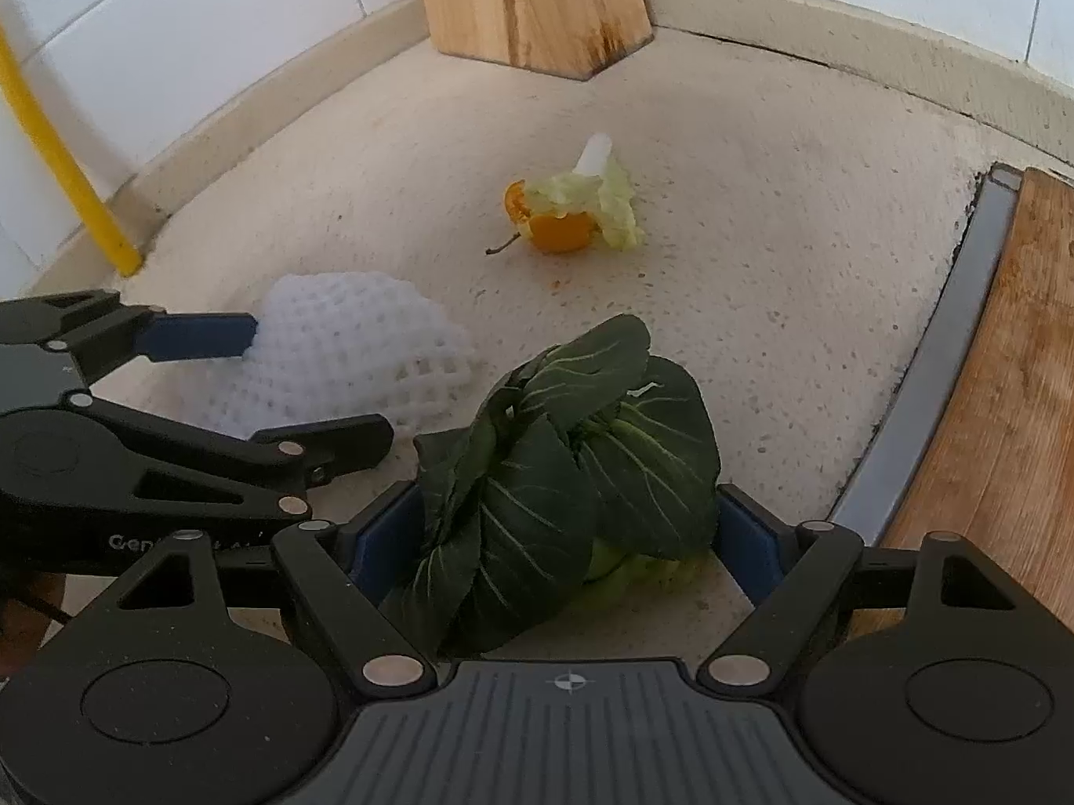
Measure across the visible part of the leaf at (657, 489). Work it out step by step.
Physical size ≈ 3.7 cm
Opposite edges: (630, 391), (677, 559)
Size in the image = √((677 - 630)² + (559 - 391)²) = 174 px
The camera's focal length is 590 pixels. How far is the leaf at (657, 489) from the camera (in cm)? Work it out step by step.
Depth = focal length × physical size / size in the image = 590 × 3.7 / 174 = 12.5 cm
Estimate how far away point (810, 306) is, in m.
0.20
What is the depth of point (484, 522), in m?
0.11
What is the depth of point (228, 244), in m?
0.29
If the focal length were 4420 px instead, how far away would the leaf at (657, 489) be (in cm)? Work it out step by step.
Depth = focal length × physical size / size in the image = 4420 × 3.7 / 174 = 94.0 cm
